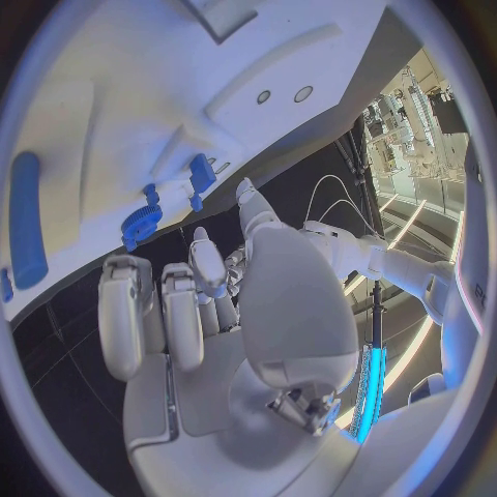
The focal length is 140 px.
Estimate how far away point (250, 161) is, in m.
0.244
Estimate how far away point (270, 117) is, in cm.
12.1
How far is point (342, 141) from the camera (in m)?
0.484
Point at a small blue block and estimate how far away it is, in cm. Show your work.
Location: (199, 174)
Edge pixels: (190, 178), (212, 167)
Size in pixels = √((212 - 190)² + (178 - 167)²) = 25 px
Actual size ≈ 2.3 cm
Depth = focal length × actual size / size in pixels = 140 × 2.3 / 25 = 12.9 cm
